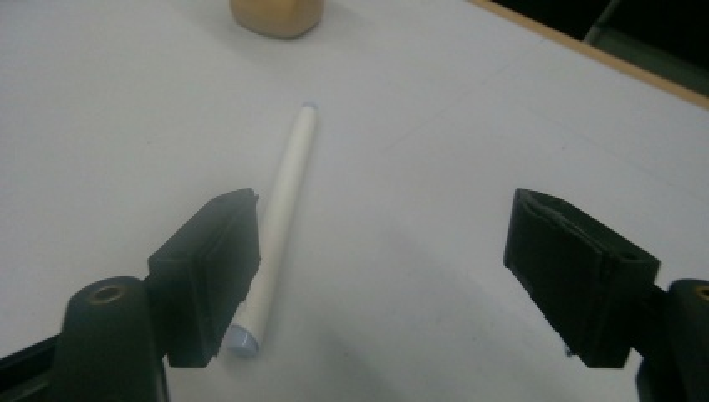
The estimated depth of the spot at pixel <91, 139> from the camera is eighteen centimetres.
The photo places the spot at pixel <489, 226> at a depth of nineteen centimetres.
The spot at pixel <293, 71> appears at a camera distance of twenty-six centimetres.
The depth of the spot at pixel <228, 168> is nineteen centimetres.
Along the camera's viewing axis, the spot at pixel <532, 362> is fifteen centimetres out.
Given the spot at pixel <186, 253> and the spot at pixel <244, 268>, the farther one from the lens is the spot at pixel <244, 268>.
The estimated distance from the spot at pixel <186, 253> to the spot at pixel <91, 139> is sixteen centimetres.
